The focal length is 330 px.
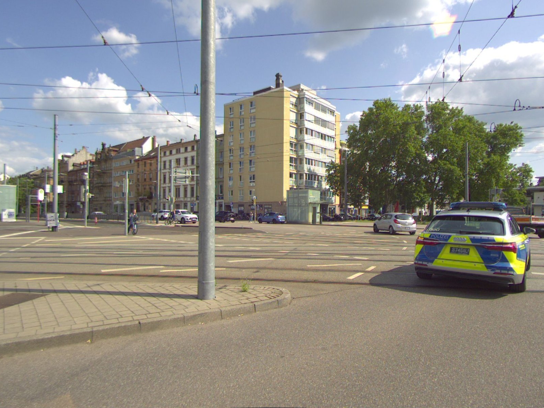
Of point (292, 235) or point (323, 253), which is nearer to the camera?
point (323, 253)

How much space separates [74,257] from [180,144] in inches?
2844

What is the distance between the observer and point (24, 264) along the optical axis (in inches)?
324

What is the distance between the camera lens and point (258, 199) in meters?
62.4

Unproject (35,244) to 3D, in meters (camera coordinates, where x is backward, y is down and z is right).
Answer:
(-12.97, 1.52, -9.15)

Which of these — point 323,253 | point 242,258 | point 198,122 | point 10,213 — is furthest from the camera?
point 10,213

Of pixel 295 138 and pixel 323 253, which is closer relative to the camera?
pixel 323 253

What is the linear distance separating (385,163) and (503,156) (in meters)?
19.9

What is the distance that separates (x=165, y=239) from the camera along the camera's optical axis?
15.4 m

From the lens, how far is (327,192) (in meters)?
68.6

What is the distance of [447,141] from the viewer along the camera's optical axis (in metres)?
51.6

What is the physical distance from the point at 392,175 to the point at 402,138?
48.5 feet

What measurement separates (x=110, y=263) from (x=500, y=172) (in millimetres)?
61707

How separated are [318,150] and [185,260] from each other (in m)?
59.1

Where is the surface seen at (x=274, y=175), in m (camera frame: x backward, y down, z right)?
(-60.04, -4.96, 0.44)

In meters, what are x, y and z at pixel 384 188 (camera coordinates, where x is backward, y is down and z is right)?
(-57.04, -2.50, 19.24)

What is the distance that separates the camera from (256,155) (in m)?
63.0

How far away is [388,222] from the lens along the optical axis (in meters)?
23.3

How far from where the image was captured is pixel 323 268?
26.7ft

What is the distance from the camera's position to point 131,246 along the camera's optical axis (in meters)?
12.4

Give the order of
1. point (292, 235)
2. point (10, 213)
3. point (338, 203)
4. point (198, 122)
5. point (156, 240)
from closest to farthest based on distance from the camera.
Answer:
point (198, 122)
point (156, 240)
point (292, 235)
point (10, 213)
point (338, 203)

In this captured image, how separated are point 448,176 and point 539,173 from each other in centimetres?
4484

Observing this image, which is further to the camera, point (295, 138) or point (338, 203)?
point (338, 203)
